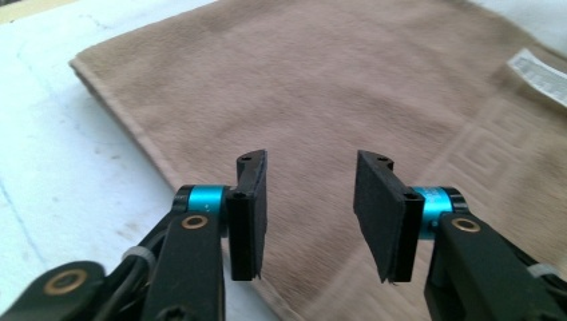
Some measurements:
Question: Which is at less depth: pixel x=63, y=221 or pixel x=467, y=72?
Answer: pixel x=63, y=221

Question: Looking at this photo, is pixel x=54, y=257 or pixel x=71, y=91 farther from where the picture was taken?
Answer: pixel x=71, y=91

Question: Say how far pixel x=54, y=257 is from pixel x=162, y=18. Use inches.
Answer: 9

